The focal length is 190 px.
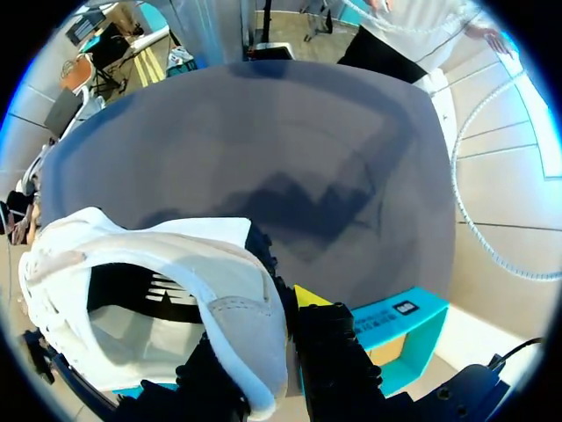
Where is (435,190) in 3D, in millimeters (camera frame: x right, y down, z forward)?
(465, -75, 408)

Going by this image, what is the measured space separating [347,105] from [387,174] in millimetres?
194

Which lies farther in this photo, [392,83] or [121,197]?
[392,83]

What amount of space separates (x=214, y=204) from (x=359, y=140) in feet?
1.149

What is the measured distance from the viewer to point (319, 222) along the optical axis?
0.372 metres

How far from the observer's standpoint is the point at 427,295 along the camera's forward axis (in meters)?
0.336

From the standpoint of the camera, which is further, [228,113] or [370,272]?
[370,272]

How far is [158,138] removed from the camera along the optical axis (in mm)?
333

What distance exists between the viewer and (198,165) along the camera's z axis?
34.6cm

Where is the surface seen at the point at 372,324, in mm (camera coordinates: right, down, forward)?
(196, 231, 306)

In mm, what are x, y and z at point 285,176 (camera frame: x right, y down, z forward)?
(12, -77, 364)

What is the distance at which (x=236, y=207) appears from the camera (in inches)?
14.01

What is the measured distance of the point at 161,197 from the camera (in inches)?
13.33

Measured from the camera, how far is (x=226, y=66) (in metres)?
0.343

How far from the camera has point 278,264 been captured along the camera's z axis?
0.366 meters

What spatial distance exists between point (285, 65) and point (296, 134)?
0.691ft

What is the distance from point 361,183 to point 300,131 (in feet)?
0.570

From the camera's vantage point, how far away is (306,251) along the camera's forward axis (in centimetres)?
37.1

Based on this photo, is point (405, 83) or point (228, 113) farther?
point (405, 83)

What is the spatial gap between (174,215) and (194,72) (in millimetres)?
368

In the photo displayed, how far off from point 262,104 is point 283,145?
0.110 metres
